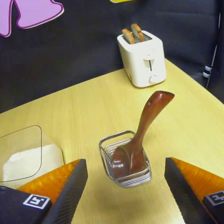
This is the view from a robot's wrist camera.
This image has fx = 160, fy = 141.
Query: is the surface at column 122, row 36 closer than 100cm to the camera
Result: yes
Query: Is the wooden spoon @ column 143, row 130 farther from the camera than the white toaster @ column 142, row 57, or is it the other way around?
Result: The white toaster lies farther out.
Query: How far into the scene is the surface at column 98, row 31, counting from the camera?
Result: Roughly 49.6cm from the viewpoint.
Query: What's the depth of the surface at column 211, row 57 in this frame?
Result: The surface at column 211, row 57 sits about 61.6cm away.
Query: What's the length of the vector from the surface at column 10, row 61 to the white toaster @ column 142, row 57?
Result: They're about 45.5cm apart.
Query: what is distance between the wooden spoon @ column 143, row 130 and the surface at column 98, row 31
Result: It comes to 45.6cm.
Query: Tell me the distance between the camera and the surface at column 84, row 128.
Result: I'd estimate 47.5cm.
